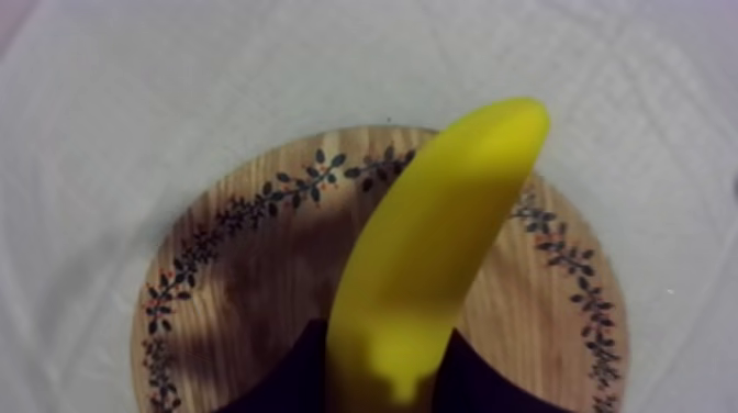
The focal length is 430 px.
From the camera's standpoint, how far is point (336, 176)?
0.23 metres

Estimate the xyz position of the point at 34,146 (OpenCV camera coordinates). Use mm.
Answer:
(-258, -49, 250)

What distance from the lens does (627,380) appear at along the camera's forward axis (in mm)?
224

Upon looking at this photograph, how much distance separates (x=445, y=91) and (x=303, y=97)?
85 millimetres

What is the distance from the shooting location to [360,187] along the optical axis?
0.23 meters

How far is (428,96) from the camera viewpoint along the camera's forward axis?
244 millimetres

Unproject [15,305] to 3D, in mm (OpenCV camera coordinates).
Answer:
(-285, 77, 249)

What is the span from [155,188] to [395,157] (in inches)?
6.04

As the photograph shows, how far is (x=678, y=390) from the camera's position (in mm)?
236

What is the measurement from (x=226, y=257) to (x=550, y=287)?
19.1 centimetres

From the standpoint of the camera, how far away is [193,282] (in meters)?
0.24

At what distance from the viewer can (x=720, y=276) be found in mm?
238

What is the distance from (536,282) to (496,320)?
0.03 meters

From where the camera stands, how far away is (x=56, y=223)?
0.818 feet

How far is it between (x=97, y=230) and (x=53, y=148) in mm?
77

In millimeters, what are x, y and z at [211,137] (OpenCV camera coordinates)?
(-97, -45, 248)

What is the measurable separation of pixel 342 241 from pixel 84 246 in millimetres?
186

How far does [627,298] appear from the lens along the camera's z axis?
0.24 m
